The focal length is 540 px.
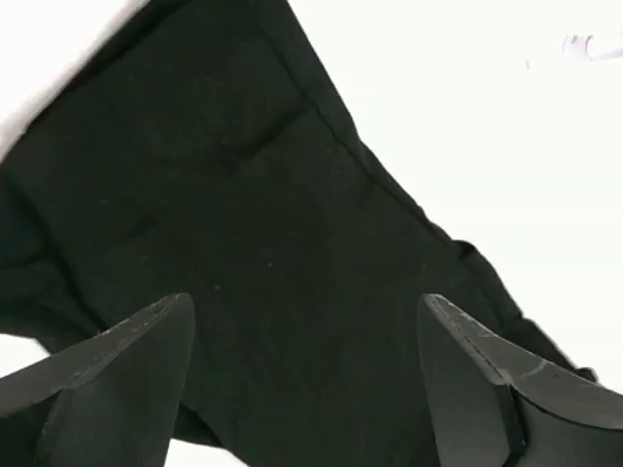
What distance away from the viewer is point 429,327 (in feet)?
0.448

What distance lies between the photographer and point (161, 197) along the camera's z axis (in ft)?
1.059

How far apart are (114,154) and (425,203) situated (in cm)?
23.4

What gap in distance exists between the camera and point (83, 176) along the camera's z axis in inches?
11.80

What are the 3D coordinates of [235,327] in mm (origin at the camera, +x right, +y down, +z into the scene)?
(-49, 61, 350)

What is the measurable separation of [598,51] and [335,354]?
330mm

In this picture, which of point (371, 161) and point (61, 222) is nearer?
point (61, 222)

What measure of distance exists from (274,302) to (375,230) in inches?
3.76

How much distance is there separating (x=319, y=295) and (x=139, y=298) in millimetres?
124

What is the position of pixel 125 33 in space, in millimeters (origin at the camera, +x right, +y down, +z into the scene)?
(-102, -110, 305)

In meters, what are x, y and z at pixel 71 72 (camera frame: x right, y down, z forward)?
(-0.128, -0.086, 0.295)

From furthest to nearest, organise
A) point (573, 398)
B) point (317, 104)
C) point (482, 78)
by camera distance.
point (482, 78), point (317, 104), point (573, 398)

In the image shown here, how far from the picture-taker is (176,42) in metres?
0.316

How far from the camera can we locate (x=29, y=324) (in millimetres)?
287

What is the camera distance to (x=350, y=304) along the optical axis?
1.297ft

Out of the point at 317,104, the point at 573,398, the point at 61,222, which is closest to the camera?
the point at 573,398

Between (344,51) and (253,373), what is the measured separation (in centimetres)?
22.7

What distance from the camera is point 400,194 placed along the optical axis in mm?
411

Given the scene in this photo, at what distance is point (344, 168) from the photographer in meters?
0.384

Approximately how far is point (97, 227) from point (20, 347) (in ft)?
0.243

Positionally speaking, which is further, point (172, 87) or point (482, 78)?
point (482, 78)

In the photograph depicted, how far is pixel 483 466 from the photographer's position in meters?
0.089

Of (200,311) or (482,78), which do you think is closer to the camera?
(200,311)
